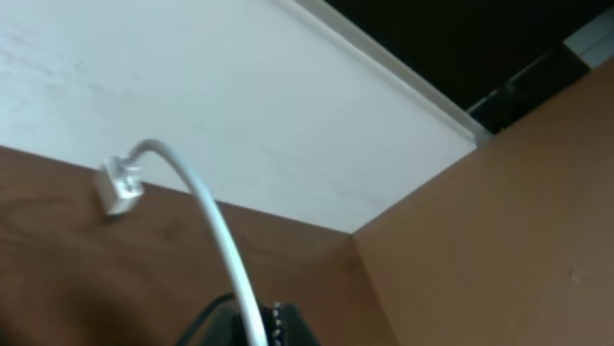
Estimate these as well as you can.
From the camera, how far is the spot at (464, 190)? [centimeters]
98.5 centimeters
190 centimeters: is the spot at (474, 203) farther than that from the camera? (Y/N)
N
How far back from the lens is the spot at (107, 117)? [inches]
22.6 inches
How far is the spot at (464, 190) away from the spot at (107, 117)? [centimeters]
72.2 centimeters
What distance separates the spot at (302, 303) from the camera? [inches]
32.9 inches
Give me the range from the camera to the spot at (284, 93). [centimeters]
66.2 centimeters
